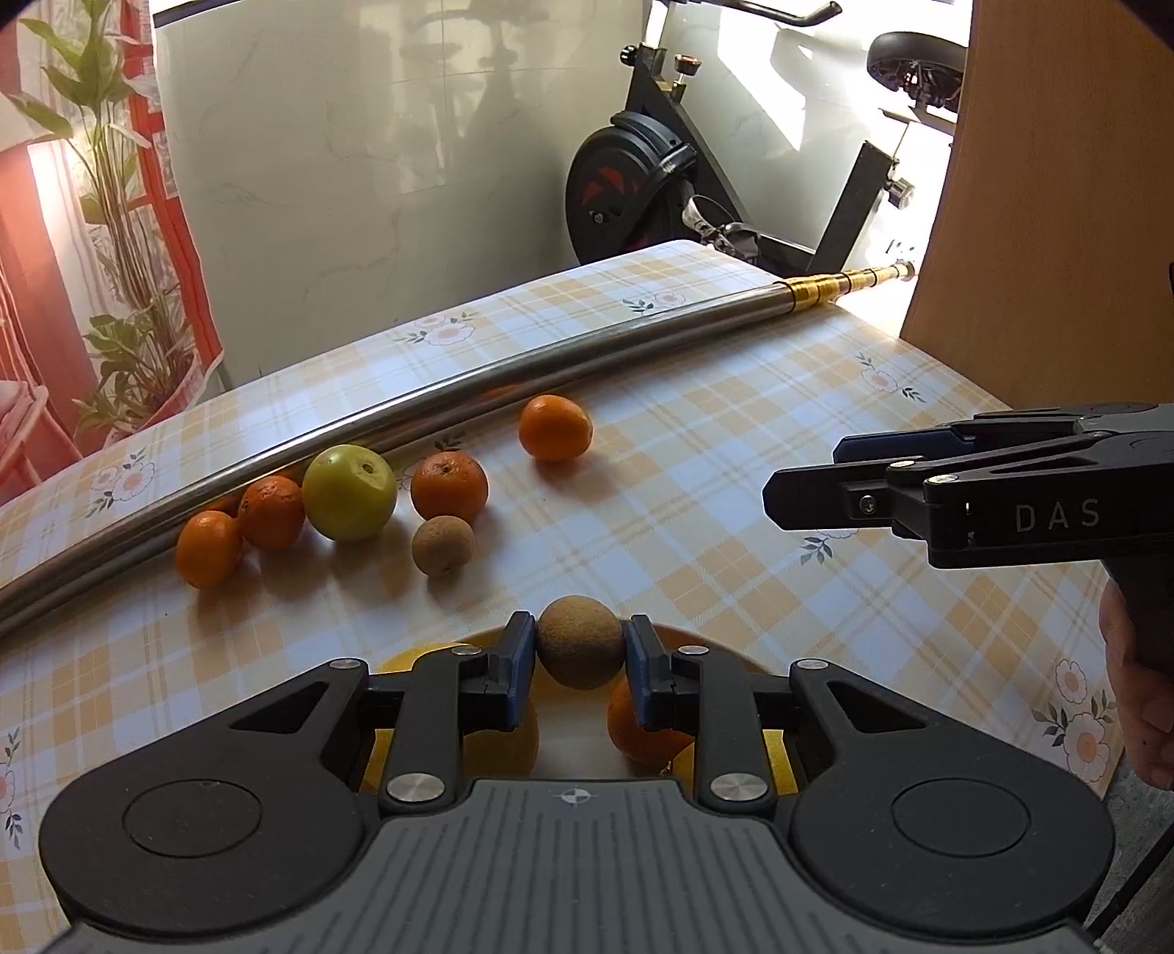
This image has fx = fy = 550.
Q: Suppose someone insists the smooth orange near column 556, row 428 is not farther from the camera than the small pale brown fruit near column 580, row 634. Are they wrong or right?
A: Wrong.
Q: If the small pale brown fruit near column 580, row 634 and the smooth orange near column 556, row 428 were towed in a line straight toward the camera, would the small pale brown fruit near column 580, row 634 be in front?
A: Yes.
